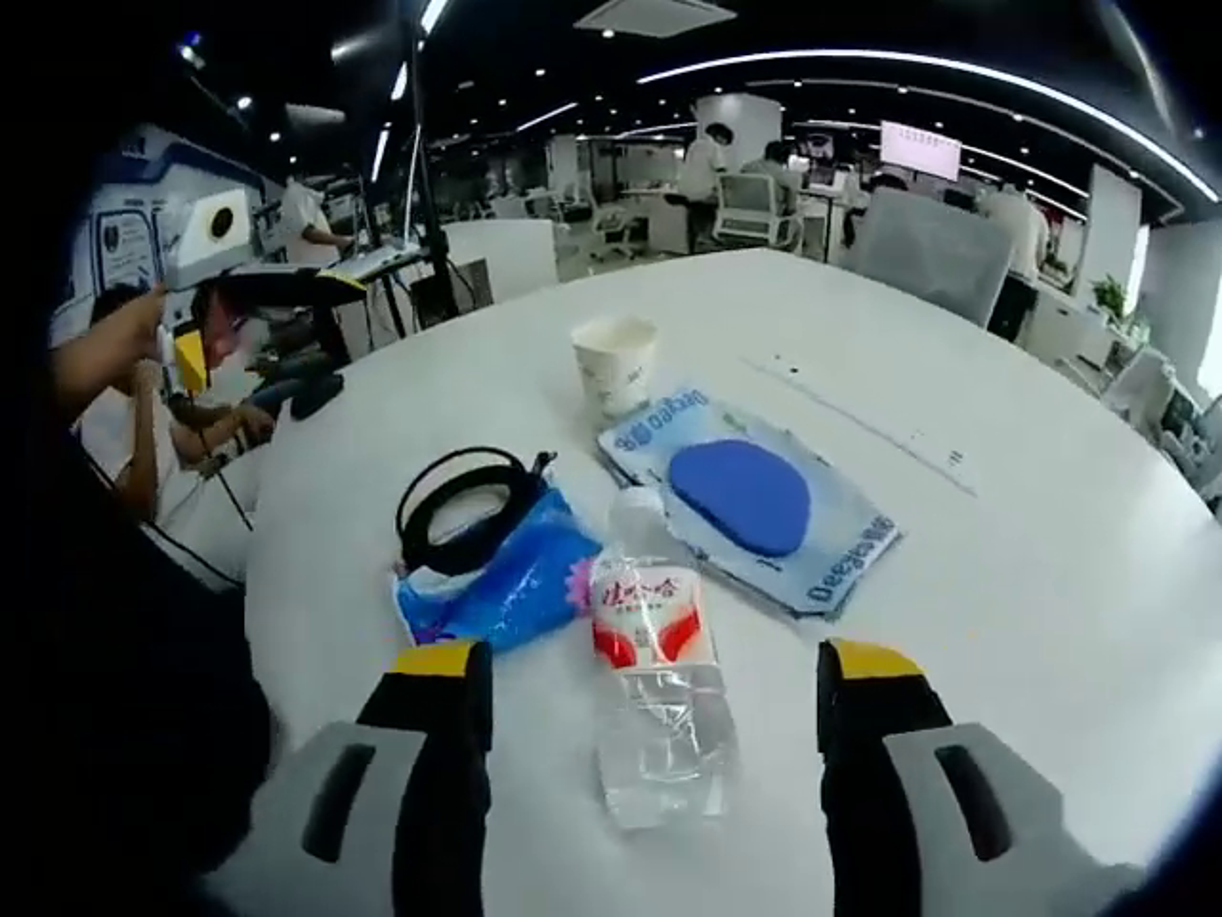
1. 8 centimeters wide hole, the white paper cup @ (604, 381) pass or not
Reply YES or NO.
YES.
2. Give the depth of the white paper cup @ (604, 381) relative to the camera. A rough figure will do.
0.31 meters.
